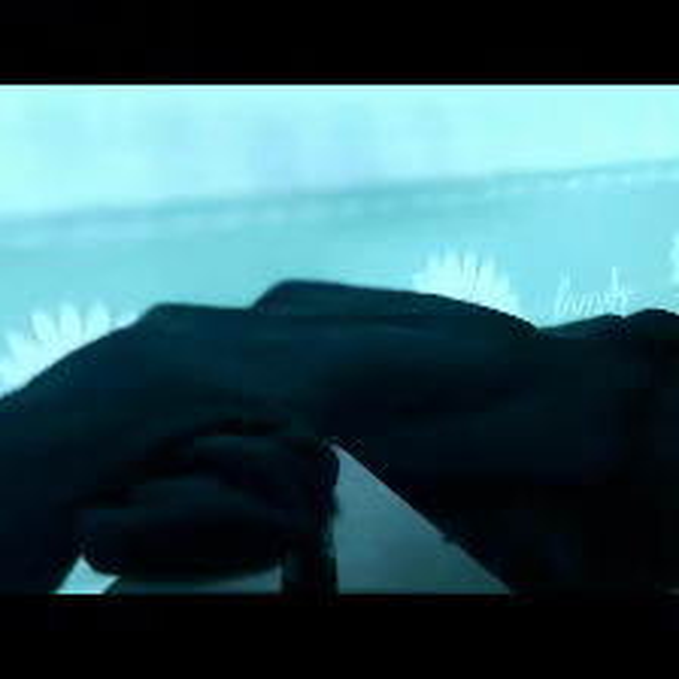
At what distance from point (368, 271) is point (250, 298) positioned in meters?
0.102

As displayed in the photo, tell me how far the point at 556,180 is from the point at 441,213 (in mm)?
136

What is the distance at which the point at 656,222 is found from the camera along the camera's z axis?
710 mm

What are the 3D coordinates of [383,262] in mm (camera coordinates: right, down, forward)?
(54, -71, 583)

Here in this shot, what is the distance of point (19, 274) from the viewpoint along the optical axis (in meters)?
0.473

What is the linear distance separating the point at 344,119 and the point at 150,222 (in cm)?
18.9

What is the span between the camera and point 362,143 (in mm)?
597

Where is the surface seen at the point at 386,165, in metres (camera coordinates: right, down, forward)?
(0.058, -0.154, 0.602)

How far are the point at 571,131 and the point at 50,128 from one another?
467 millimetres

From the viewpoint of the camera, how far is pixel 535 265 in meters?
0.642

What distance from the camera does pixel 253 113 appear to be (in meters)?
0.566

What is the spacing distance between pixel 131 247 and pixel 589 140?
45.1 centimetres

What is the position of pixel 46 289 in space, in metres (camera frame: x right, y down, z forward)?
(-0.177, -0.041, 0.478)

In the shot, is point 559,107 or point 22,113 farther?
point 559,107

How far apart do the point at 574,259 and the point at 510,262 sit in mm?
72

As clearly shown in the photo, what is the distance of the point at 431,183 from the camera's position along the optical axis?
61.6 centimetres

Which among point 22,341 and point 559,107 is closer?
point 22,341

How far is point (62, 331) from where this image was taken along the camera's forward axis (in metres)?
0.476

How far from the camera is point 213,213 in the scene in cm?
53.6

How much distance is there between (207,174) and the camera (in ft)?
1.773
